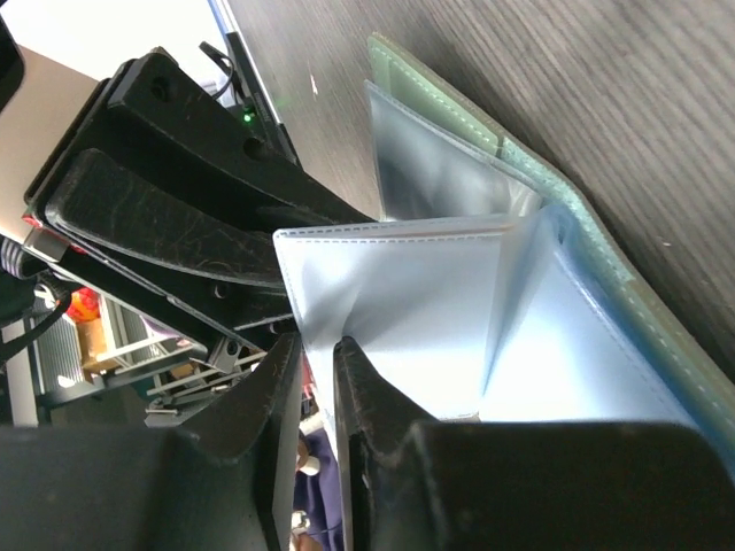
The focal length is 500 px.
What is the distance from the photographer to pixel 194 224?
0.143 metres

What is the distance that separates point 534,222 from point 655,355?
3.9cm

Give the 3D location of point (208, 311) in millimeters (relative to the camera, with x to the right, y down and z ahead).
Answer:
(-55, 12, 167)

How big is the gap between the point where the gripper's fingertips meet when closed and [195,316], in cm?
6.0

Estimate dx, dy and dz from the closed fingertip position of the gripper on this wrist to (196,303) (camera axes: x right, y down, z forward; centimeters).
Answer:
(-4.2, -1.0, 1.5)

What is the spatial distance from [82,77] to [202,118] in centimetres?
4.0

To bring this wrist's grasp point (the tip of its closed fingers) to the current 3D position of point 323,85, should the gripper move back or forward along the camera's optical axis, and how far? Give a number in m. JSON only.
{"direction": "forward", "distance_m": 0.107}

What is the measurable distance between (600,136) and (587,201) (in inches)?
0.50

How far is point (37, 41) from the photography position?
582 millimetres

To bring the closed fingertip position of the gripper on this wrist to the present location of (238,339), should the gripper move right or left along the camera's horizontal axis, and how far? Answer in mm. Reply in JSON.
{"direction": "left", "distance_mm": 34}

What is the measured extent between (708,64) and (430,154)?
80 millimetres

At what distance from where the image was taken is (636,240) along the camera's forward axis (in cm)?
9.9

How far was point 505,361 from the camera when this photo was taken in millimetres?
154

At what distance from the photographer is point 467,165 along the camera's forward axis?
0.136m

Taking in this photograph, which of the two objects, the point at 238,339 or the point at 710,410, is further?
the point at 238,339

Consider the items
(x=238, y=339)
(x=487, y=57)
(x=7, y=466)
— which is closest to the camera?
(x=7, y=466)

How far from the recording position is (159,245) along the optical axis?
0.137 m

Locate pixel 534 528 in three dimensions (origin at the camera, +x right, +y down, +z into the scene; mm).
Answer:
(10, 15, 30)

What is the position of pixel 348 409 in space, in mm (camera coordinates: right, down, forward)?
(-4, 24, 89)

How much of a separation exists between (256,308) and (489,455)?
0.152 meters

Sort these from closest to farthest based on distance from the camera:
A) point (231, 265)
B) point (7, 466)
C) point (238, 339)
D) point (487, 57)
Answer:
point (7, 466) → point (487, 57) → point (231, 265) → point (238, 339)

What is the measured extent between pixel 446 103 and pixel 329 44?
12.0 centimetres

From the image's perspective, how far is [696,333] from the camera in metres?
0.093

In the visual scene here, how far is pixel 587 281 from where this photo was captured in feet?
0.365

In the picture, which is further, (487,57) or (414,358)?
(414,358)

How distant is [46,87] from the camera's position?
0.464 ft
